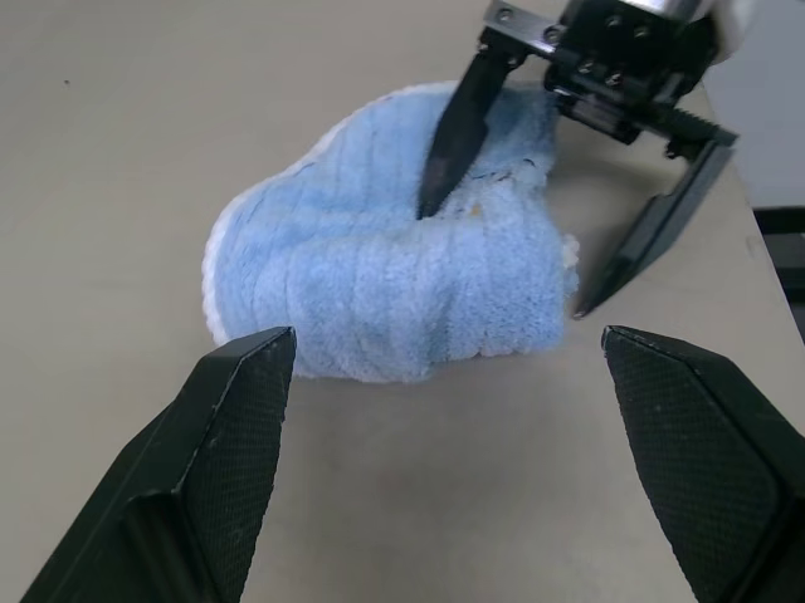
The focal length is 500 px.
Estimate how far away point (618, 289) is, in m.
0.179
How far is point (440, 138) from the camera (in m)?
0.192
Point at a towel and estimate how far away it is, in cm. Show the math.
Pixel: (322, 251)
Opposite edges: (202, 268), (546, 212)
Size in the image = sqrt((546 - 202)^2 + (268 - 212)^2) = 349 px
True size ≈ 12.6 cm
Depth = focal length * true size / size in the image = 500 * 12.6 / 349 = 18.1 cm
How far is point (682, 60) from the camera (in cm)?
15.5
